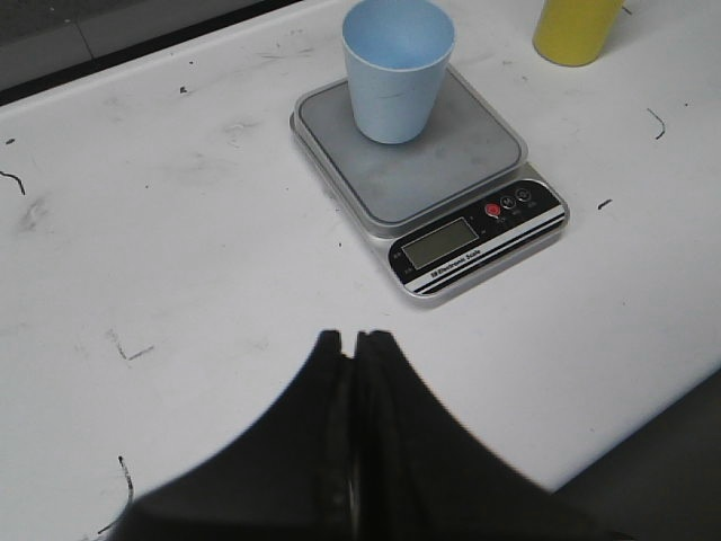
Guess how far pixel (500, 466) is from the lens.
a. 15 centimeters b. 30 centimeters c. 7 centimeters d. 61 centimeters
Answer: c
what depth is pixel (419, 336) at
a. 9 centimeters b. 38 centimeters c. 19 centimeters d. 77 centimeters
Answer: b
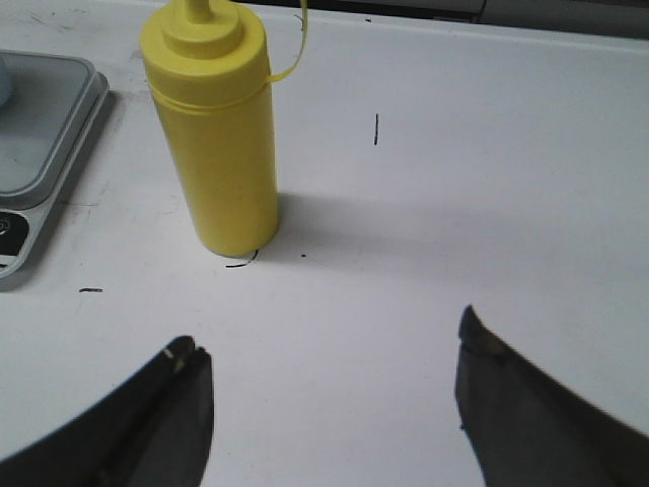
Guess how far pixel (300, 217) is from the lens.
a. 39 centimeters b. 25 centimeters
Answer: a
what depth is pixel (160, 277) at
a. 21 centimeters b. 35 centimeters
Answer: b
